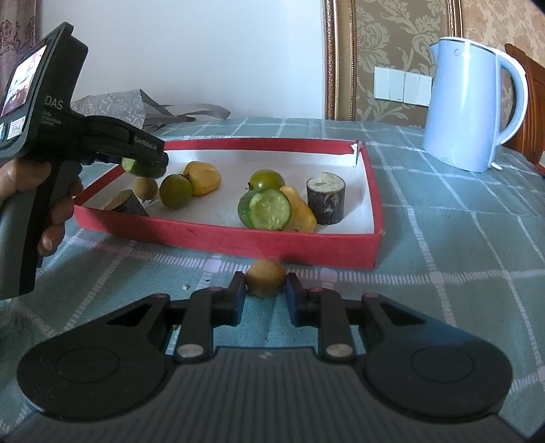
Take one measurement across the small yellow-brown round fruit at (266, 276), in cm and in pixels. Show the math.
Real size ~ 2.3 cm
Opposite edges: (266, 259), (266, 297)
Size in pixels = 297 - 259 = 38 px
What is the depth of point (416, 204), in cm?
25.3
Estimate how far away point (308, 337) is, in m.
0.140
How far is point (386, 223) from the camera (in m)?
0.229
